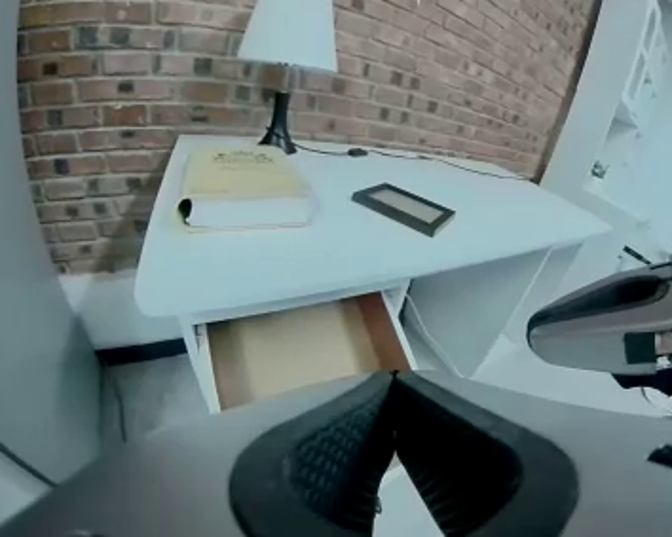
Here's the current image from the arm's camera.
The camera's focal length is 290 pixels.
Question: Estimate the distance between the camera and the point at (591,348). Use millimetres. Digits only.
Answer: 119

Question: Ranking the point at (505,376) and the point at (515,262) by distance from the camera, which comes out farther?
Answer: point at (505,376)

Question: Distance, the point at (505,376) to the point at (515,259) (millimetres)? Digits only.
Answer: 568

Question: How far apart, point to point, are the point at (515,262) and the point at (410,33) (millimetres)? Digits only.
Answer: 787

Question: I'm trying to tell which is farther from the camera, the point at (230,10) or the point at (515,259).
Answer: point at (515,259)

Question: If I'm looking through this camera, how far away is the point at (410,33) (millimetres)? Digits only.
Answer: 689

